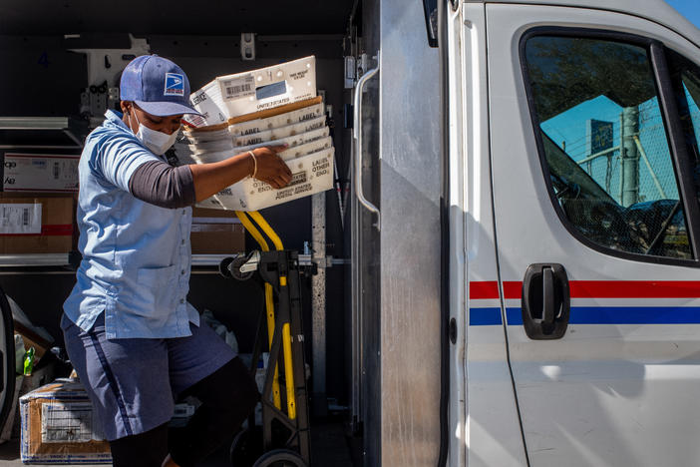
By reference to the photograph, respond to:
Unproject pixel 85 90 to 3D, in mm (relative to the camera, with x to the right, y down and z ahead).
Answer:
(-1794, -970, 3721)

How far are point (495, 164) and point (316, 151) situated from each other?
660 millimetres

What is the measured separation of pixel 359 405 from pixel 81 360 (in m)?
1.47

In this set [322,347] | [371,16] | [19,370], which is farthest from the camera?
[322,347]

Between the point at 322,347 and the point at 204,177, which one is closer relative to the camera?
the point at 204,177

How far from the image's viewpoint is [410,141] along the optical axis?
6.25ft

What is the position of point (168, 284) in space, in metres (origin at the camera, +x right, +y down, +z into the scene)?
(-0.64, 0.18, 1.93)

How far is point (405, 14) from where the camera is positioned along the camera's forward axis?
1.92 metres

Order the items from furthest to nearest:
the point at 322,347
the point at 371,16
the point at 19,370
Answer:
the point at 322,347 → the point at 19,370 → the point at 371,16

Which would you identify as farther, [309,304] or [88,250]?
[309,304]

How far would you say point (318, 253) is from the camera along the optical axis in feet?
11.9

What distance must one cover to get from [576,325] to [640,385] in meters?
0.29

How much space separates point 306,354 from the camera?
3750mm

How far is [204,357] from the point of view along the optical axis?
2.14m

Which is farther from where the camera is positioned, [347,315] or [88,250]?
[347,315]

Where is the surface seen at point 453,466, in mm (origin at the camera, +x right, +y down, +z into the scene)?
(333, 752, 1772)

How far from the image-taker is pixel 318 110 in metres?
2.02

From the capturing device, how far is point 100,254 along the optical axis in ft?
6.00

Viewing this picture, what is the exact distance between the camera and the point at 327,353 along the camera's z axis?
3.80 metres

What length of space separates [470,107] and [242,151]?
0.81 m

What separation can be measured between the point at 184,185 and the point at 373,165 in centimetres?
77

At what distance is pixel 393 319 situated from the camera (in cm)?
186

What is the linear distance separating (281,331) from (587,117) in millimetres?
1487
